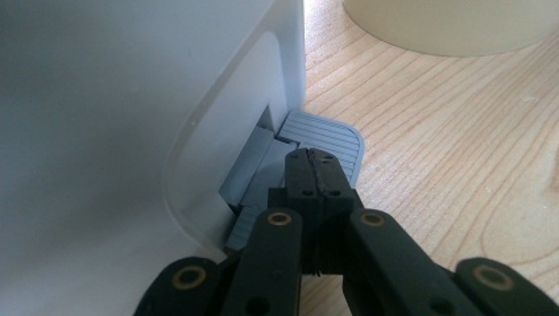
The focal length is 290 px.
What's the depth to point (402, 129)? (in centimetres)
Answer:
13.9 cm.
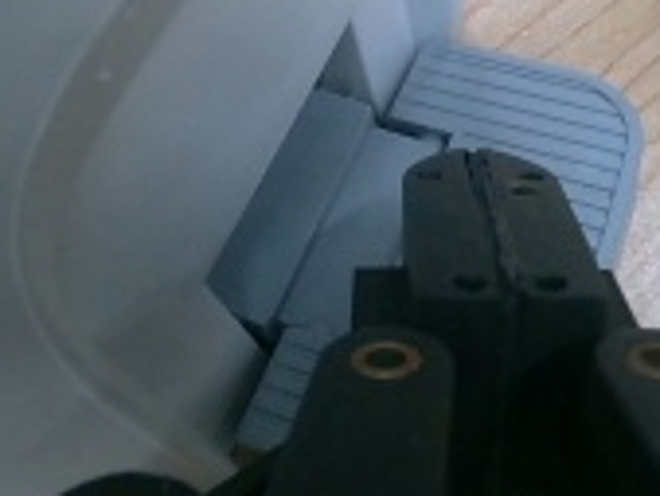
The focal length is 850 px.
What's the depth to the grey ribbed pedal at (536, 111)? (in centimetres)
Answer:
12.9 cm.
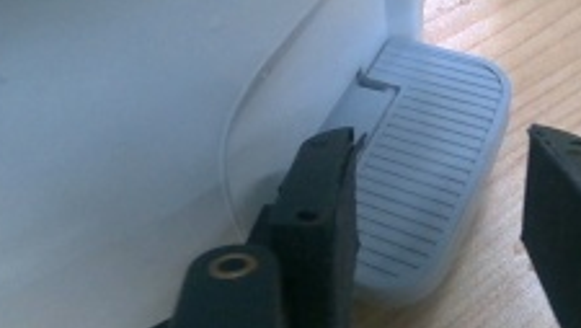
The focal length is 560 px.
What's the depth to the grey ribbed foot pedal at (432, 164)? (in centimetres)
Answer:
13.2 cm.
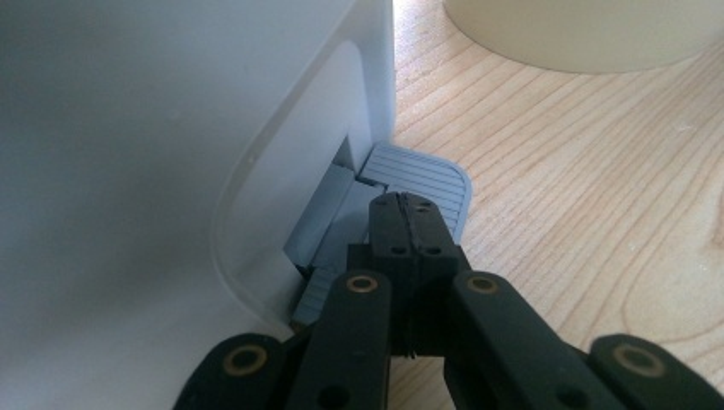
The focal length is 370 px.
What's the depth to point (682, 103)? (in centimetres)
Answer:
14.4 cm.
